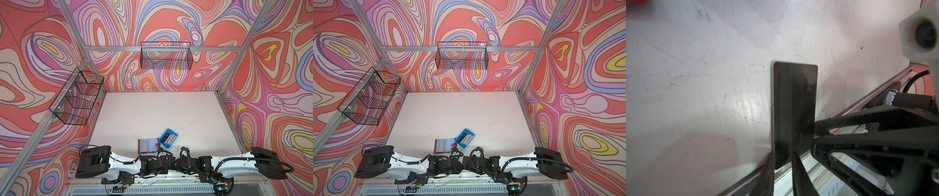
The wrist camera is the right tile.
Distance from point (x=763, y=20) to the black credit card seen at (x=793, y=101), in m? around 0.062 m
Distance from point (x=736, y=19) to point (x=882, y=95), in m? around 0.293 m
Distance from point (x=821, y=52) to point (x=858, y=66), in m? around 0.087 m
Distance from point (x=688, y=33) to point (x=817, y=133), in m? around 0.129 m
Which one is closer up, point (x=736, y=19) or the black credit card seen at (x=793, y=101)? point (x=736, y=19)
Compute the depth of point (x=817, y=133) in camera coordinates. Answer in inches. around 4.8 in
